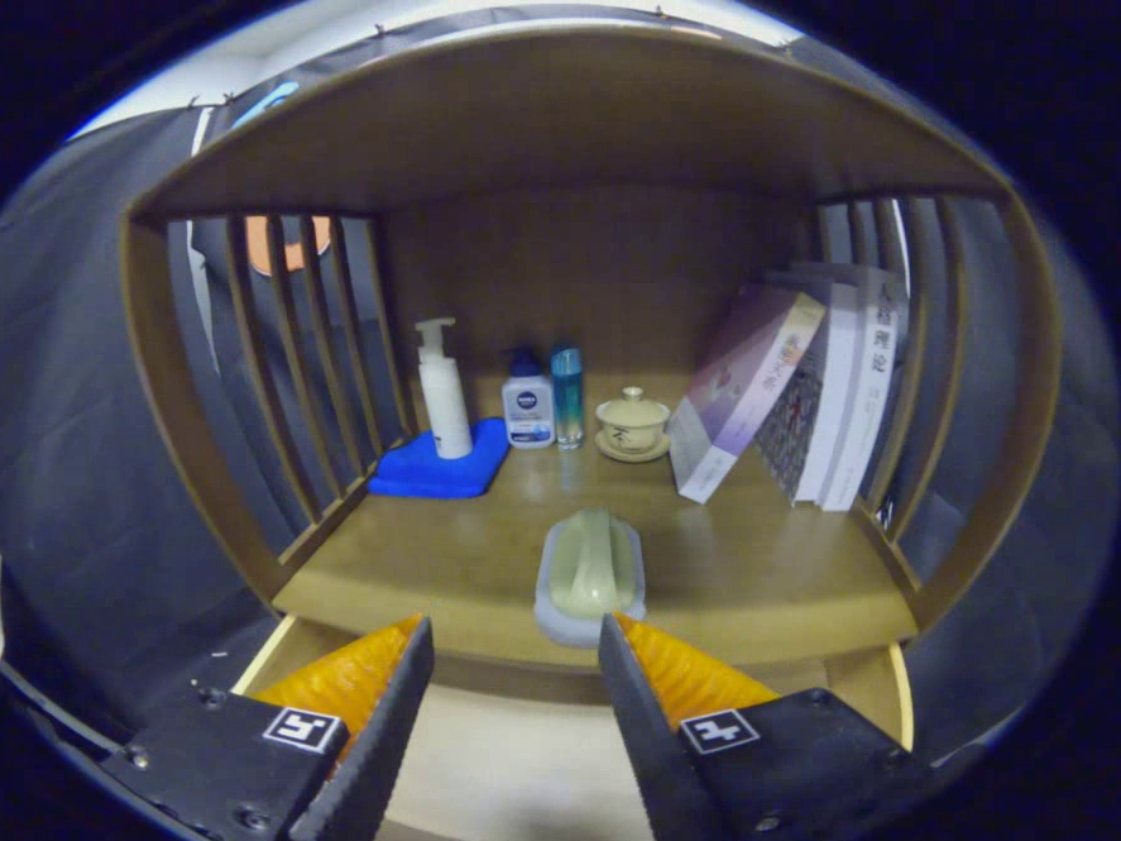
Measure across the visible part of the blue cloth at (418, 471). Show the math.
Physical size ≈ 16.3 cm
Edge pixels: (369, 482), (506, 452)
Apparent size = √((506 − 369)² + (482 − 452)²) = 140 px
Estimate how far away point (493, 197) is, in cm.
36.2
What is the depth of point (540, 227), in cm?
37.8
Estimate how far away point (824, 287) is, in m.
0.229
